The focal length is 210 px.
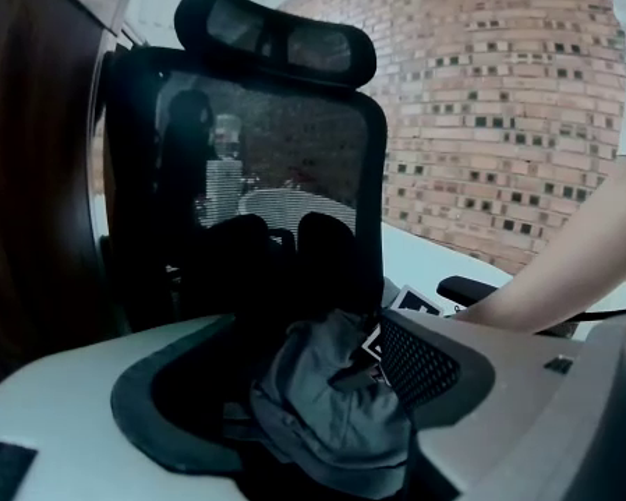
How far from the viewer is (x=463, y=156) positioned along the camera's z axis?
75.4 centimetres

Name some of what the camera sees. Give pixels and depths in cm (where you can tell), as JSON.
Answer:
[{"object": "crumpled dark grey garment", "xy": [333, 408]}, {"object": "black office chair", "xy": [269, 120], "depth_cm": 29.6}]

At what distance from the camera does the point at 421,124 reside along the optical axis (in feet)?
2.726

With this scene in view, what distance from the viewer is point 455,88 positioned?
664 mm

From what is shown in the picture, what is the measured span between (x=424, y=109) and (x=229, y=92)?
966 millimetres

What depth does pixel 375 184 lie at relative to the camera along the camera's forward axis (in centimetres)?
41.0

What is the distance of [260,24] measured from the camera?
21.2cm

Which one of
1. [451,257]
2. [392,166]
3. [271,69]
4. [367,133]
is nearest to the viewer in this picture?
[271,69]

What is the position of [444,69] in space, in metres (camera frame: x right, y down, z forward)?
(0.631, -0.810, 0.657)

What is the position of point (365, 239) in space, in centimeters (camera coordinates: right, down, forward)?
(10.7, -2.1, 41.8)

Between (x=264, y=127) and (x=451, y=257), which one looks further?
(x=451, y=257)

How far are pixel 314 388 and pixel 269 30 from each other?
1.883 ft

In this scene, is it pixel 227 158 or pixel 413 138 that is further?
pixel 413 138

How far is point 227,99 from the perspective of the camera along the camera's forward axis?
10.04 inches

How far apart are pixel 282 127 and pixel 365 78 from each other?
193 millimetres

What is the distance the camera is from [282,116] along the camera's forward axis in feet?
0.998

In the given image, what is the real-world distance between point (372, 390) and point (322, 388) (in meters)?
0.079

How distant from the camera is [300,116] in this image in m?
0.318
